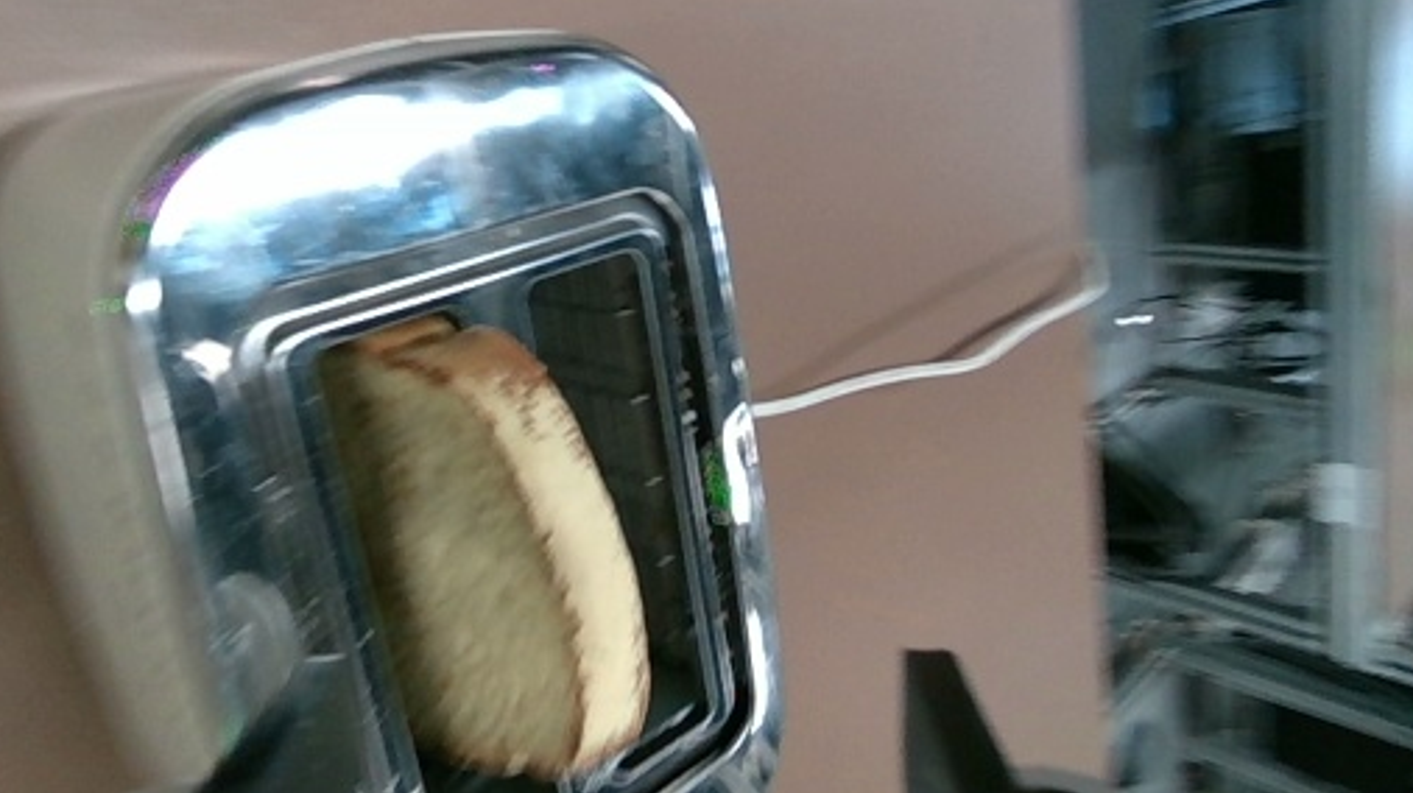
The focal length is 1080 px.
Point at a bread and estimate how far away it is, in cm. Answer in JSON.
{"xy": [506, 587], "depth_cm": 22.3}
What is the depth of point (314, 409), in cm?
21.6
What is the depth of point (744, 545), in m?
0.307
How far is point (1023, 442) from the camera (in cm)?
72.7
